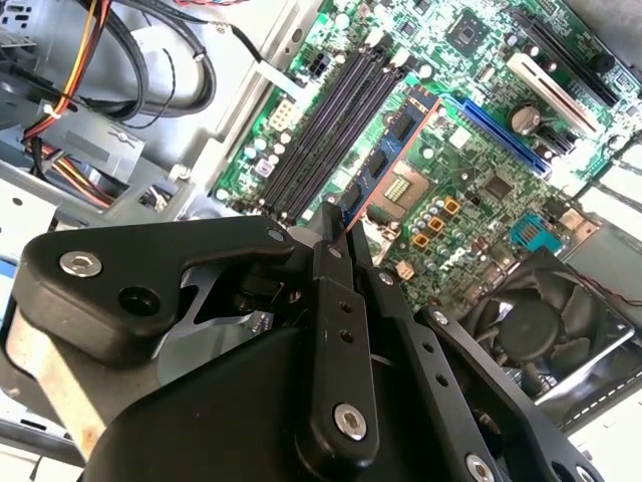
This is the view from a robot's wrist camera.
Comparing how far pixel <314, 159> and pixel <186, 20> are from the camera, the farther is pixel <314, 159>.
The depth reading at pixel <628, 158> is 12 inches.
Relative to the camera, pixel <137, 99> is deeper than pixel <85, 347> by 8 inches.
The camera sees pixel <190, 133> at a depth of 12 inches.
